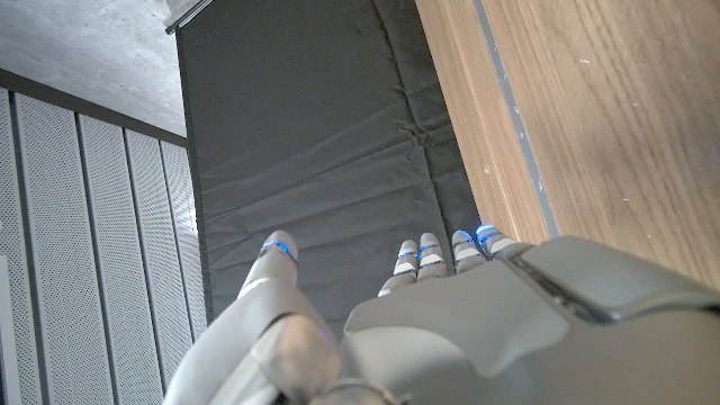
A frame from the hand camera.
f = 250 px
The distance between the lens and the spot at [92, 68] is 1.112 m.
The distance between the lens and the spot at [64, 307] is 0.988 m.
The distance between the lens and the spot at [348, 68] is 0.710 m.
